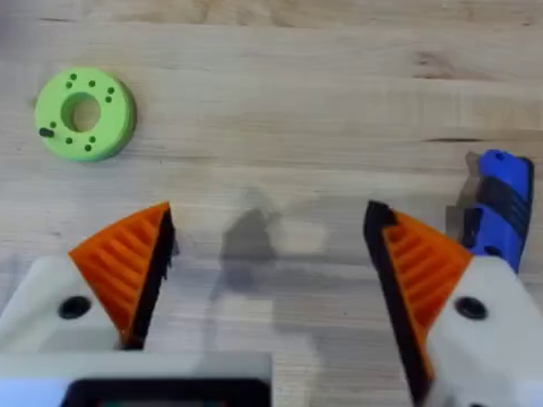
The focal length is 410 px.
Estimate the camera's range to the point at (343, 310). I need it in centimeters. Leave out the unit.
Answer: 38.5
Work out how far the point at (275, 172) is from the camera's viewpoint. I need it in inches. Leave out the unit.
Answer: 15.4
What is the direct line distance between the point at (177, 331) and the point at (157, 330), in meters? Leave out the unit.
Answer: 0.018
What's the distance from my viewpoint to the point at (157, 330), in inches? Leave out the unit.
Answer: 15.2
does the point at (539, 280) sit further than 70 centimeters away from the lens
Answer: no
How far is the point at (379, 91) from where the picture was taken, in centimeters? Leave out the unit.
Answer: 39.4
